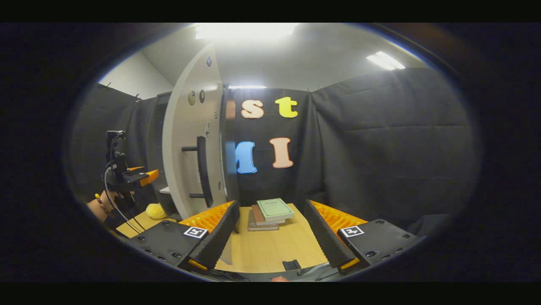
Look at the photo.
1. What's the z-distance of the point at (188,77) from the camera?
5.3 inches.
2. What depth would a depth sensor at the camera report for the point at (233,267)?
14.8 inches.
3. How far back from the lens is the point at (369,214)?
24.3 inches.
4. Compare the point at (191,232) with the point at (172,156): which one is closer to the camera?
The point at (191,232).
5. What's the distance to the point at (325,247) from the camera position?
3.3 inches.
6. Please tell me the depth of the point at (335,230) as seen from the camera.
3.4 inches.
